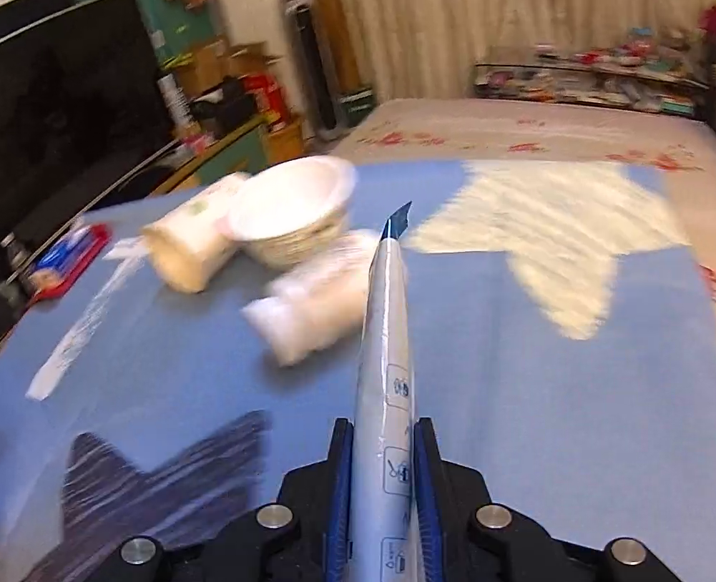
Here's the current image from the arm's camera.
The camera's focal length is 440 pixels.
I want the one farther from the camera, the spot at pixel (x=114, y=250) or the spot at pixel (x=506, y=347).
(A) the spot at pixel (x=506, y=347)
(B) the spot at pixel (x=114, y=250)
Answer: (B) the spot at pixel (x=114, y=250)
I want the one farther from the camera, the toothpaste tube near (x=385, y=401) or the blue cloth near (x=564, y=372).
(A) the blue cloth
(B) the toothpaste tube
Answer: (A) the blue cloth
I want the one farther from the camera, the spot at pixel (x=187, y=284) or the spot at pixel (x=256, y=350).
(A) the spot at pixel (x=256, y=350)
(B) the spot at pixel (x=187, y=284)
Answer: (B) the spot at pixel (x=187, y=284)
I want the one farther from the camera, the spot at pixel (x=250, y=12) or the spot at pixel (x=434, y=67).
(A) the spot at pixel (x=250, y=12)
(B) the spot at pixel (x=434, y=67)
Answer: (B) the spot at pixel (x=434, y=67)
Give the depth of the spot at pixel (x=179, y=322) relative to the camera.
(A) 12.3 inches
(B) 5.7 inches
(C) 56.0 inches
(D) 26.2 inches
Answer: (A) 12.3 inches
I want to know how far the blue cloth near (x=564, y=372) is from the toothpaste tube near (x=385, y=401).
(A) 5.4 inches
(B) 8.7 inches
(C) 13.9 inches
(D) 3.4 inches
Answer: (A) 5.4 inches
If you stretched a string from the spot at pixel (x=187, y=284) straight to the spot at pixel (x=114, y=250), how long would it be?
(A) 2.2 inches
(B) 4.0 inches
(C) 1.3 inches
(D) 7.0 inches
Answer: (D) 7.0 inches
